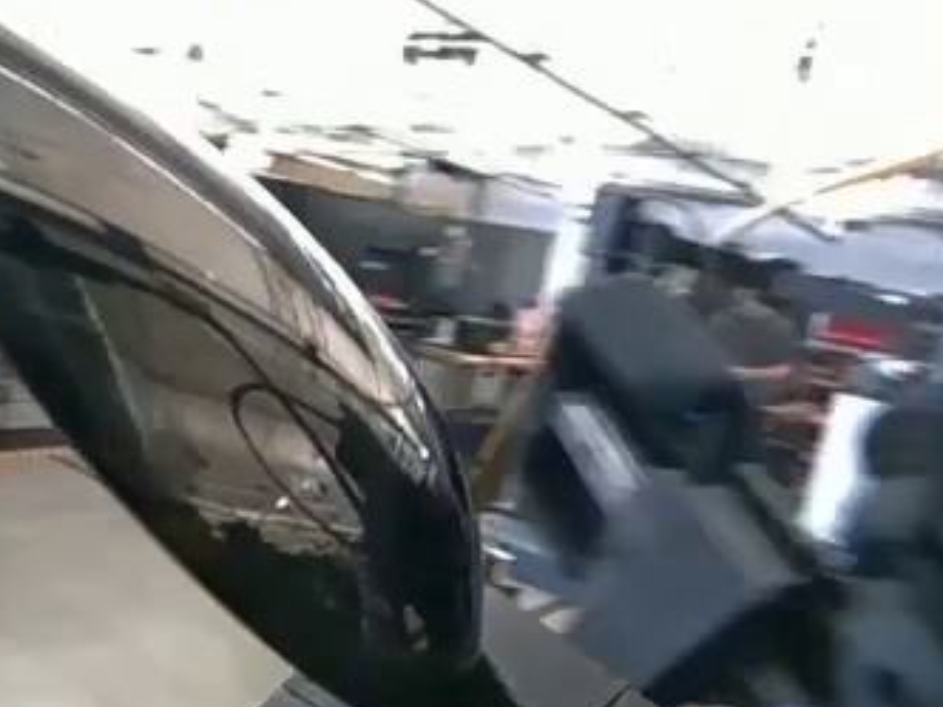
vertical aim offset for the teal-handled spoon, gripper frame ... Up: 3.7 centimetres.
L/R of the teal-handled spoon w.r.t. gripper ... Left.
